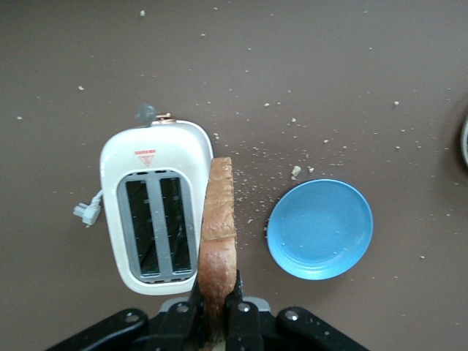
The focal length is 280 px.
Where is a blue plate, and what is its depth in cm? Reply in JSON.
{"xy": [320, 224], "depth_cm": 53.5}
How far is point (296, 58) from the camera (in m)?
0.470
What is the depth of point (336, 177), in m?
0.521
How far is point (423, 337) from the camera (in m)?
0.614
